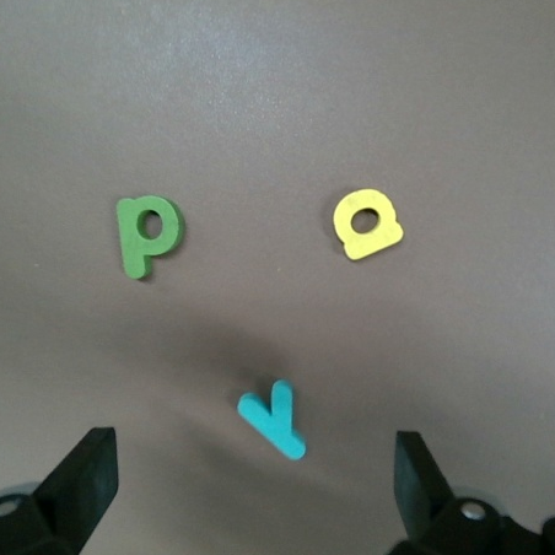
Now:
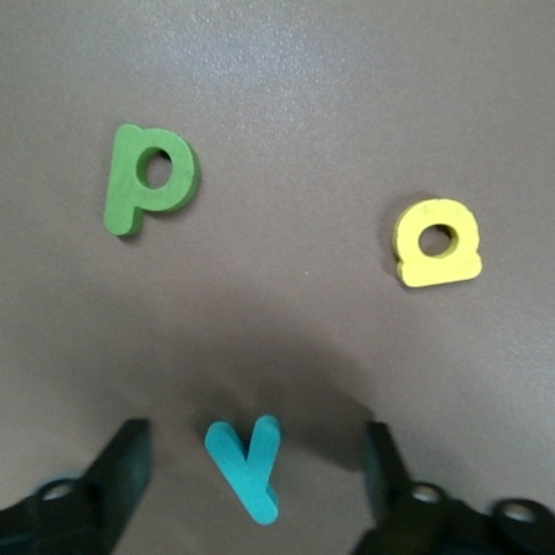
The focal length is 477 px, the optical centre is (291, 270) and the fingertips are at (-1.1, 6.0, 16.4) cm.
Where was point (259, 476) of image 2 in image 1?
[283, 424]
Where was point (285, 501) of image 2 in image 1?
[310, 438]
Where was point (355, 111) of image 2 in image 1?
[282, 142]
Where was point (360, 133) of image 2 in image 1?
[290, 157]
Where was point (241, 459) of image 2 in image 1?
[267, 416]
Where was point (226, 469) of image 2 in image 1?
[257, 425]
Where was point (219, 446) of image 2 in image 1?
[248, 410]
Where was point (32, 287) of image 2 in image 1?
[87, 332]
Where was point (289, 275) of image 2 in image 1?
[266, 274]
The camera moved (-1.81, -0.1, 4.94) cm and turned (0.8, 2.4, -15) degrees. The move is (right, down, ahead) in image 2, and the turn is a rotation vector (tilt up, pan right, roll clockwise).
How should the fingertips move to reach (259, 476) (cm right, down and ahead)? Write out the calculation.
Match in image 1: (283, 424)
Lens distortion: small
With the camera's turn undone = (283, 424) rotated by (-0.8, -2.4, 15) degrees = (222, 422)
Parallax in y = 422 - 476 = -54 px
Pixels from centre = 422 - 270 = 152 px
Depth = (focal length * move down - pixels from centre * move ahead) / parallax = (477 * (-0.1) - 152 * 4.94) / (-54) = (-47.7 - 750.88) / (-54) = -798.58 / (-54) = 14.8 cm
Right of the camera = (x - centre x) * depth / focal length = (259 - 291) * 14.8 / 477 = -1.0 cm
Down from the camera = (y - centre y) * depth / focal length = (476 - 270) * 14.8 / 477 = 6.4 cm
Offset = (right, down, depth) - fingertips = (-1.0, 6.4, 14.8) - (-1.1, 6.0, 16.4) = (0.1, 0.4, -1.6) cm
Between the fingers? yes
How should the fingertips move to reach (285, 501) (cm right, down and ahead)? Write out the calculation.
Match in image 1: (310, 438)
Lens distortion: small
With the camera's turn undone = (310, 438) rotated by (-0.8, -2.4, 15) degrees = (245, 442)
Parallax in y = 442 - 501 = -59 px
Pixels from centre = 442 - 270 = 172 px
Depth = (focal length * move down - pixels from centre * move ahead) / parallax = (477 * (-0.1) - 172 * 4.94) / (-59) = (-47.7 - 849.68) / (-59) = -897.38 / (-59) = 15.2 cm
Right of the camera = (x - centre x) * depth / focal length = (285 - 291) * 15.2 / 477 = -0.2 cm
Down from the camera = (y - centre y) * depth / focal length = (501 - 270) * 15.2 / 477 = 7.4 cm
Offset = (right, down, depth) - fingertips = (-0.2, 7.4, 15.2) - (-1.1, 6.0, 16.4) = (0.9, 1.4, -1.2) cm
Between the fingers? maybe
